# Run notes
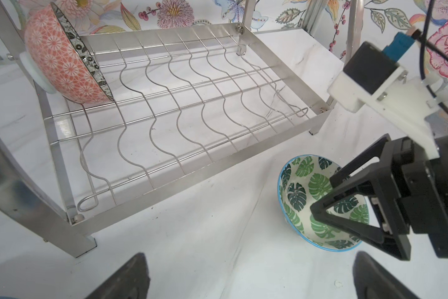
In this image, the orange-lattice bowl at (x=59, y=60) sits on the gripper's left.
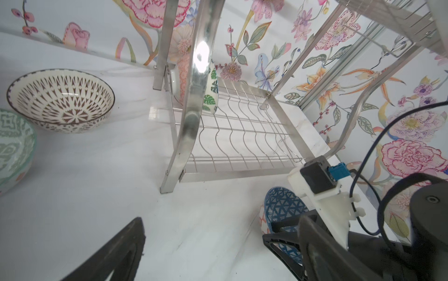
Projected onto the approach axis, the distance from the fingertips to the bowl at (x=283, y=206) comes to 163 mm.
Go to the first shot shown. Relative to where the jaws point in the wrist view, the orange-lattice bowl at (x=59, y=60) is 63 mm up.
